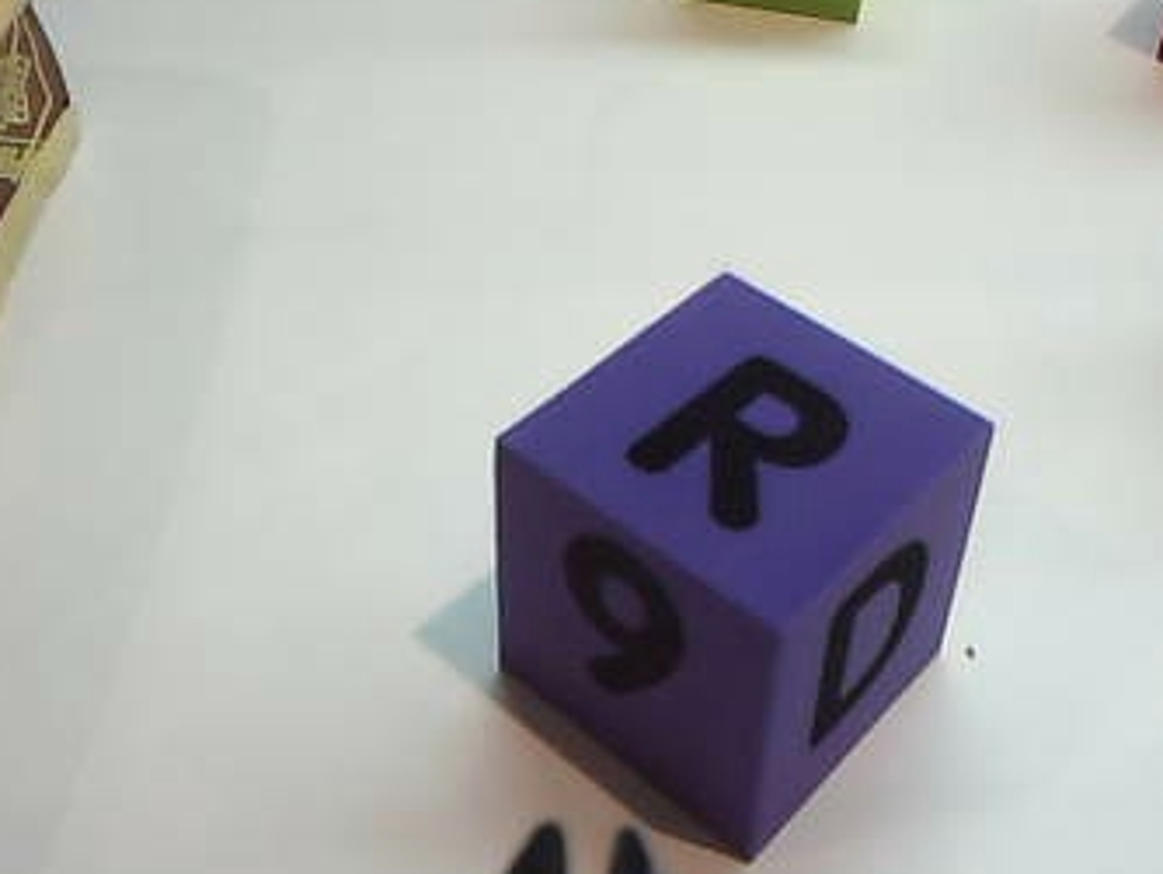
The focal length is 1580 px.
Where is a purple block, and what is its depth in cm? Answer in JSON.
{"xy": [739, 551], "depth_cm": 20.1}
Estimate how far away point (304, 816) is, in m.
0.225
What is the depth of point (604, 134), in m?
0.363
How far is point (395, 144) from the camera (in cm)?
35.5
